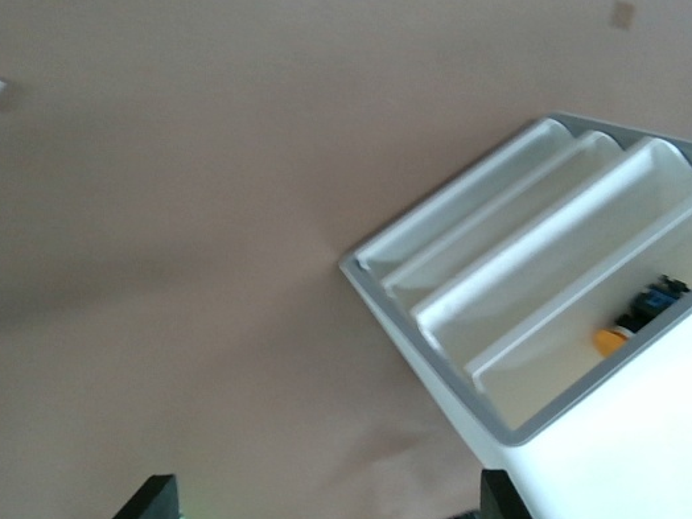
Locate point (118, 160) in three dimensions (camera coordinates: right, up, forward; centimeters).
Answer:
(-18.3, 7.9, 42.1)

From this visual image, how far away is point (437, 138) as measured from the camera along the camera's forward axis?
1.689 ft

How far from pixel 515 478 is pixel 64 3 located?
1.428 ft

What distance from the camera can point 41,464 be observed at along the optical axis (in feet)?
1.649

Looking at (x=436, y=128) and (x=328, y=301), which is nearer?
(x=436, y=128)

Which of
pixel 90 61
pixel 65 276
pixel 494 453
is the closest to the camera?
pixel 494 453

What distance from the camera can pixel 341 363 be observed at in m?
0.589

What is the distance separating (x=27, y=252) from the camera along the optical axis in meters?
0.424

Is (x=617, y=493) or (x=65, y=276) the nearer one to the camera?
(x=617, y=493)

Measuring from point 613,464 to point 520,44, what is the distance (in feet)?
1.285

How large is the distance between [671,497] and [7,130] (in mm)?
558

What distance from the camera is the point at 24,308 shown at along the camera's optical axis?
0.440 metres

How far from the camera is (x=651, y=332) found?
0.969ft

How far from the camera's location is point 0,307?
17.04 inches

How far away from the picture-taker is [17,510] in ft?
1.681

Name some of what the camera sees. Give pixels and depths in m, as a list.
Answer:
- button (631, 320): 0.375 m

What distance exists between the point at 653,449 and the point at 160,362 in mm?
429

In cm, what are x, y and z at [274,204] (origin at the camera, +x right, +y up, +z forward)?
(-6.7, 5.1, 48.3)
